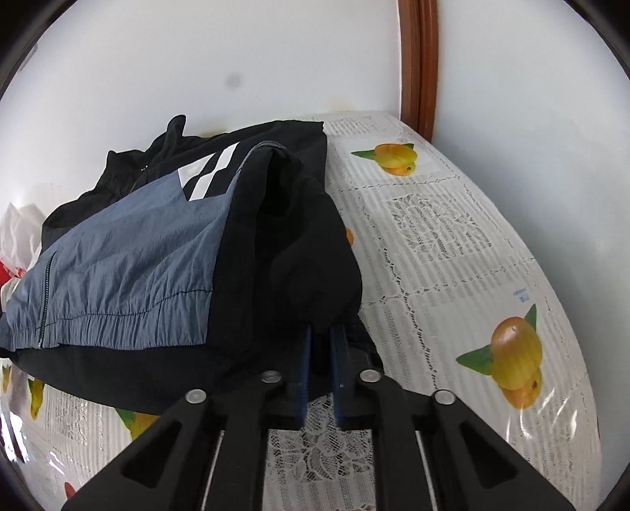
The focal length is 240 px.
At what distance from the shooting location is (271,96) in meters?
0.345

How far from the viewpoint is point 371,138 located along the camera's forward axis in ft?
0.967

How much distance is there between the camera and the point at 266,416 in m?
0.062

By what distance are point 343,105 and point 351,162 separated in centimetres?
22.7

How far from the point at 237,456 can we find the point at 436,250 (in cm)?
17.1

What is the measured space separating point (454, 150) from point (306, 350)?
404 millimetres

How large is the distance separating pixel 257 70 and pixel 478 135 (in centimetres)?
36.9

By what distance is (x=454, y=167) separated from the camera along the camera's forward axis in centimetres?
24.0

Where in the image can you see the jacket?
[165, 267]

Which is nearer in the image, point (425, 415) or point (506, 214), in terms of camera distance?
point (425, 415)

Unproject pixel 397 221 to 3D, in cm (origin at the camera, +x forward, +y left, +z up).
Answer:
(18.8, -6.0, 3.7)

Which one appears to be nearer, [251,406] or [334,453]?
[251,406]

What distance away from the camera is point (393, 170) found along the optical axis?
236 mm

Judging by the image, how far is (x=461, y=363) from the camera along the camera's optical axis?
4.51 inches

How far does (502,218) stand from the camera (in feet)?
0.603

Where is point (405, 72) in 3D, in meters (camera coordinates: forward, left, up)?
(0.315, -0.150, 0.353)

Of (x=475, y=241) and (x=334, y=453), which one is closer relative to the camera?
(x=334, y=453)

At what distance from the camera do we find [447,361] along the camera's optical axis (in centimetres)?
11.7
